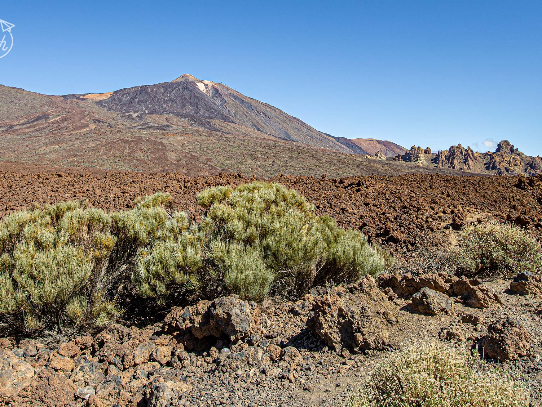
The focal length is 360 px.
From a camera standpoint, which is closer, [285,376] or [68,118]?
[285,376]

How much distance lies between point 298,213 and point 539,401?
3855mm

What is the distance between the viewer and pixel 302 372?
2.86 metres

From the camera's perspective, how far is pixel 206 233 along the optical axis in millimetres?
5148

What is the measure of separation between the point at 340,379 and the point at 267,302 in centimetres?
165

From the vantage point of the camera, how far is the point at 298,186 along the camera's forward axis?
10.0 meters

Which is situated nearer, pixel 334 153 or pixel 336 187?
pixel 336 187

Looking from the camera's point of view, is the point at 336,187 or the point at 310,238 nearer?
the point at 310,238

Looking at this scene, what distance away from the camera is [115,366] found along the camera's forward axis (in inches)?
124

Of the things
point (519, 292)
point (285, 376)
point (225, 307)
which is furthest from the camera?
point (519, 292)

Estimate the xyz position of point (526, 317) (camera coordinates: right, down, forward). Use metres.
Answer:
(2.39, 1.07, 3.49)

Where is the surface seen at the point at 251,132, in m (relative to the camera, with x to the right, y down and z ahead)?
(-4.04, -14.16, 72.63)

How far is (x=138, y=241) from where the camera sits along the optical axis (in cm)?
500

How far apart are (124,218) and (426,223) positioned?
5.98m

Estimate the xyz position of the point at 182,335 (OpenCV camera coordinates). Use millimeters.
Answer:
(-894, 1334, 3626)

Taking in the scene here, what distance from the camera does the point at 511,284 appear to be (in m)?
4.37

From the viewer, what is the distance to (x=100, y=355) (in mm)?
3269

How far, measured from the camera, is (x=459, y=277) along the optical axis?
5.37m

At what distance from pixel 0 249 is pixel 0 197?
16.3 feet

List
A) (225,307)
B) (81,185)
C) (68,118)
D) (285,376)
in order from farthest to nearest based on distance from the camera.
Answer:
(68,118)
(81,185)
(225,307)
(285,376)

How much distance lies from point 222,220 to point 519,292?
12.2 feet

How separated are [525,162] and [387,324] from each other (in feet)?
241

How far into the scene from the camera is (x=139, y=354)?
324 centimetres
